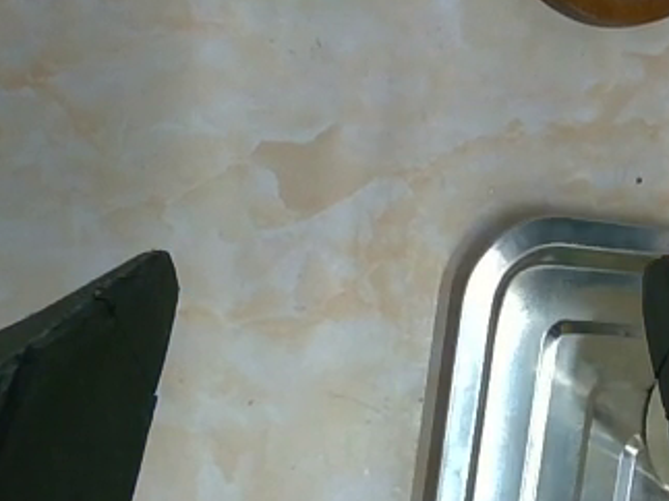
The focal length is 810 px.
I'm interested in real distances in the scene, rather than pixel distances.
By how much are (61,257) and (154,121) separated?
0.171 feet

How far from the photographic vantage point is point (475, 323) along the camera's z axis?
0.30 meters

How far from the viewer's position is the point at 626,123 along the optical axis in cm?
31.1

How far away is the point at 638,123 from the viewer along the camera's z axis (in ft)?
1.02

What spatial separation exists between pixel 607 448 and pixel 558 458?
24 millimetres

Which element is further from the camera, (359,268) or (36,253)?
(359,268)

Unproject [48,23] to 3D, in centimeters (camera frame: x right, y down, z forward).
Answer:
(-8.9, -7.1, 25.4)

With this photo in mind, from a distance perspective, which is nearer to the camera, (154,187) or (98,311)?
(98,311)

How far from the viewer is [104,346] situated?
12.2cm

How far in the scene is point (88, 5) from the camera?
0.26 m

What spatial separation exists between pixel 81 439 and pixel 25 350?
0.059 feet

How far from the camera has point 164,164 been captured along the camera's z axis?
269 mm

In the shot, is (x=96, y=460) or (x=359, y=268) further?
(x=359, y=268)

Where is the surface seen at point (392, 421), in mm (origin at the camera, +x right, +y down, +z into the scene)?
(22, 62, 302)

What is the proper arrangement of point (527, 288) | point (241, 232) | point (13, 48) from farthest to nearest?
point (527, 288)
point (241, 232)
point (13, 48)

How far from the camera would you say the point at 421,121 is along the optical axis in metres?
0.29

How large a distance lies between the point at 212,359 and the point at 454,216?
3.91 inches

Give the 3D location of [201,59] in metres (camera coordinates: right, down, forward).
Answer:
(-0.044, -0.064, 0.267)

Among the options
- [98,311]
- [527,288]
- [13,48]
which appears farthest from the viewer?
[527,288]

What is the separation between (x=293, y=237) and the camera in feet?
0.93

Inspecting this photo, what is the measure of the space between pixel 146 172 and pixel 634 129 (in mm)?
188

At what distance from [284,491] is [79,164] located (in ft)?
0.43

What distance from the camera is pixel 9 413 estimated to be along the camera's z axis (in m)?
0.10
